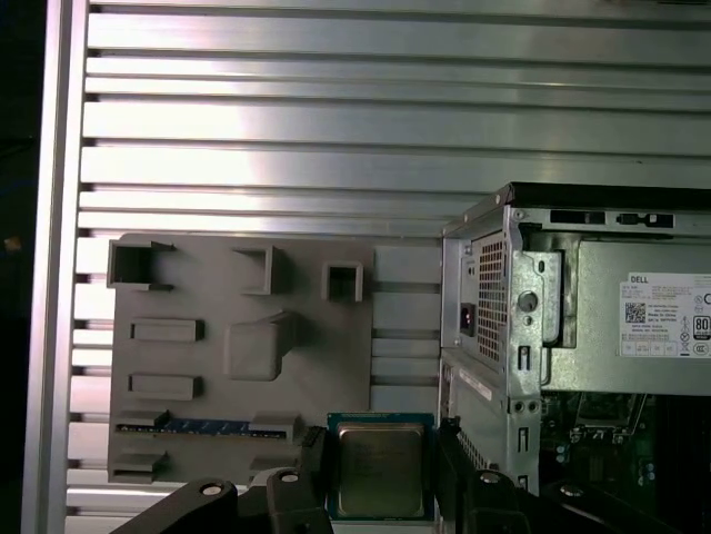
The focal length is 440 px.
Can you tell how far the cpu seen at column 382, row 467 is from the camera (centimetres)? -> 14.9
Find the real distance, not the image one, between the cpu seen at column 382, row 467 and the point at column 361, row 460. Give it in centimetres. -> 0.8
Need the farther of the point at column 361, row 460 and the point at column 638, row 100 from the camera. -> point at column 638, row 100
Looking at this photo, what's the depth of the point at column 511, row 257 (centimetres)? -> 20.8
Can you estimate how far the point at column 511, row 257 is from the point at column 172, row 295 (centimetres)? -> 28.4
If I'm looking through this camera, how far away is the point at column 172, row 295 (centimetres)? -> 37.4
